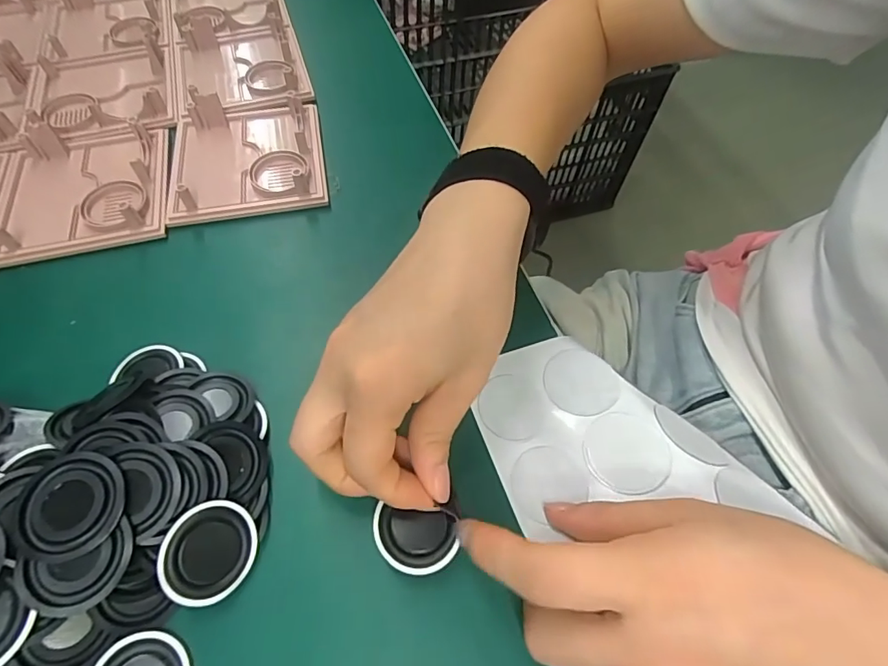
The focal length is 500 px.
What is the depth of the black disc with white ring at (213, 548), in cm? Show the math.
Opposite edges: (207, 502), (207, 607)
Actual size ≈ 4.5 cm
Size in pixels = 607 - 502 = 105 px
Depth = focal length × actual size / size in pixels = 500 × 4.5 / 105 = 21.4 cm
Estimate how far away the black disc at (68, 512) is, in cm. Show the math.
Opposite edges: (16, 505), (125, 505)
Actual size ≈ 4.3 cm
Size in pixels = 125 - 16 = 109 px
Depth = focal length × actual size / size in pixels = 500 × 4.3 / 109 = 19.7 cm
